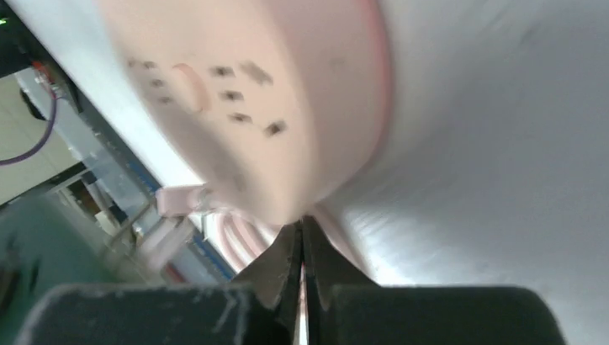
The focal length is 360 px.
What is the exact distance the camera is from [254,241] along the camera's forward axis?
0.210 metres

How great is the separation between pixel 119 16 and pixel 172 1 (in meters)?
0.038

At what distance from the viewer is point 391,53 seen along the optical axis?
0.283 feet

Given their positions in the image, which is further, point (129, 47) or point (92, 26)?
point (92, 26)

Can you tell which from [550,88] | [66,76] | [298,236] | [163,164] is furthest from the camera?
[66,76]

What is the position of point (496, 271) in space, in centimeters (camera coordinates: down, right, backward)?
(2.8, 5.4, -10.1)

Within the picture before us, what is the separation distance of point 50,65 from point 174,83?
377 mm

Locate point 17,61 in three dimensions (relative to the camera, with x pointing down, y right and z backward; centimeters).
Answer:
(-12.5, -32.5, -41.1)

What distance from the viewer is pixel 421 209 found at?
0.358ft

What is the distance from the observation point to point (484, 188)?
88 millimetres

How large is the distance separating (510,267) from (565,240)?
0.065 ft

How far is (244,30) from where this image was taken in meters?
0.069

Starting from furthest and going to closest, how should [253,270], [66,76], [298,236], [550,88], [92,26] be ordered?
[66,76], [92,26], [298,236], [253,270], [550,88]

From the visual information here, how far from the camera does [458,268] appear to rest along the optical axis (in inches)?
4.42

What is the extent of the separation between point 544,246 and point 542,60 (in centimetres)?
4.6

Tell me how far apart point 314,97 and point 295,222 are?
2.46 inches

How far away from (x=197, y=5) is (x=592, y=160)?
0.083 m

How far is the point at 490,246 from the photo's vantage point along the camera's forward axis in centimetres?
9.7

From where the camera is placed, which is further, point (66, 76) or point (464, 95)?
point (66, 76)

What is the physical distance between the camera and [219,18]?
0.072m

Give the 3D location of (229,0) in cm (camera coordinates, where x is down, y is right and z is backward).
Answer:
(-3.2, -1.4, -6.7)

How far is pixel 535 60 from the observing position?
0.064 m

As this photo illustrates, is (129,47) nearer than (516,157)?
No
